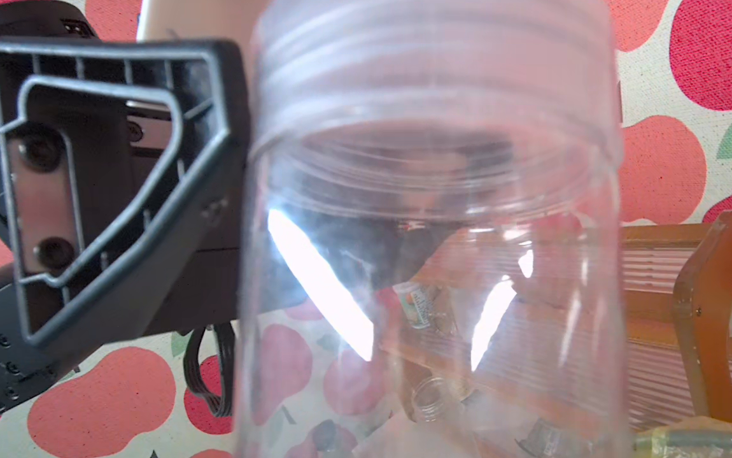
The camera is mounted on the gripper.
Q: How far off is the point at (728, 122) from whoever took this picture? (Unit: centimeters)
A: About 38.5 centimeters
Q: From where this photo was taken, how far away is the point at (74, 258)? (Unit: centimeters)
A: About 8.3 centimeters
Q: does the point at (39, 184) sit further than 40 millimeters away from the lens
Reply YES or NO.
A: YES
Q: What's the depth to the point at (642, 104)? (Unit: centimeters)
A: About 46.0 centimeters
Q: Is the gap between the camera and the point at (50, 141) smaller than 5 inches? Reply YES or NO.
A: YES
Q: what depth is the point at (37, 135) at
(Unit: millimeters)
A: About 84 millimeters
